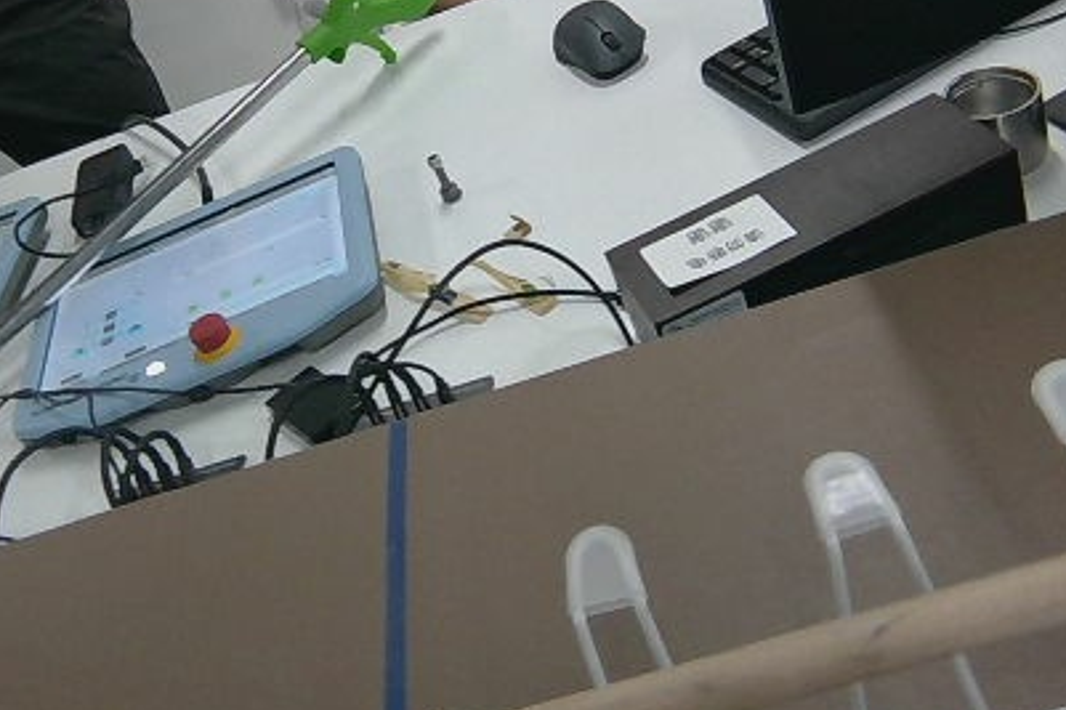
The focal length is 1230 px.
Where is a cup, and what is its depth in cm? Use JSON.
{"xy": [1003, 99], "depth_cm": 77.7}
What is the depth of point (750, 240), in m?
0.706
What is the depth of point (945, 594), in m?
0.268
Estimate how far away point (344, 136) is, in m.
1.133
